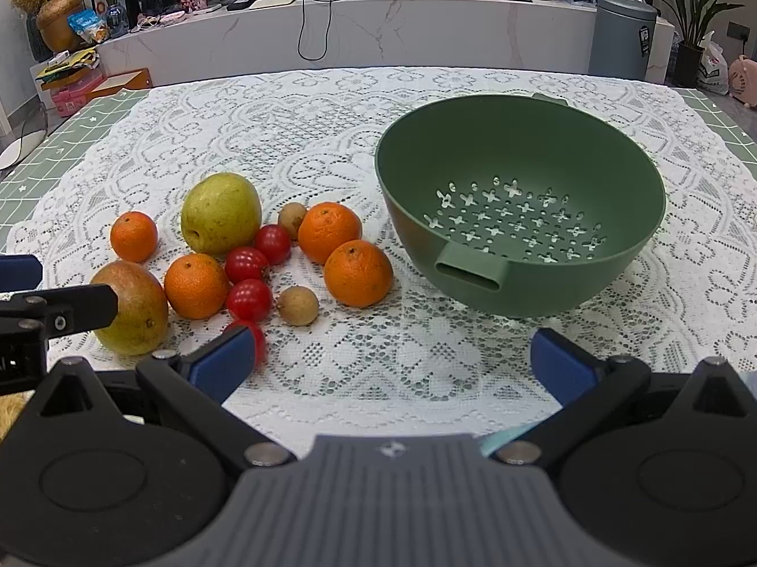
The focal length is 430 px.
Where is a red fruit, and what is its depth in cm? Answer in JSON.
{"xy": [249, 299], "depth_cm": 26.1}
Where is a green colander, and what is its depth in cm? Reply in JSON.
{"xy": [519, 204], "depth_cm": 35.5}
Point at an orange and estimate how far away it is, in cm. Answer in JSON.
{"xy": [357, 268], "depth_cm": 26.4}
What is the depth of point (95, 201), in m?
0.394
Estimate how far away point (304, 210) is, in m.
0.327
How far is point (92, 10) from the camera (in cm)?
172.5
